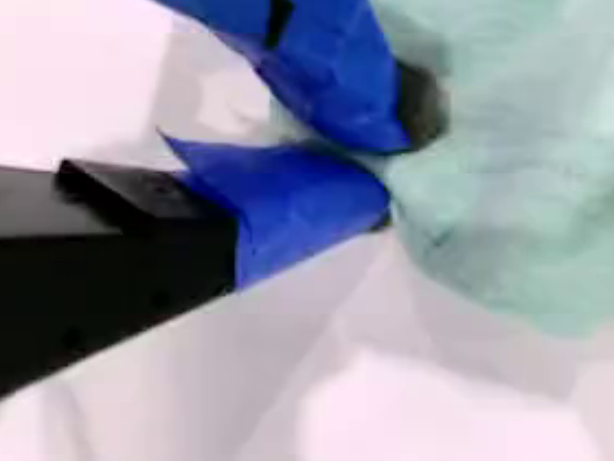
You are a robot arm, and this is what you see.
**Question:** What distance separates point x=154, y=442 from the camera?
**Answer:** 0.144 meters

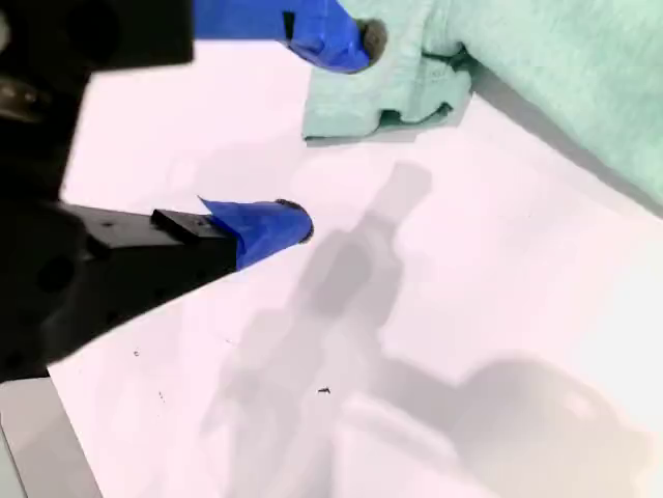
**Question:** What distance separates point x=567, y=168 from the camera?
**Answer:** 0.123 meters

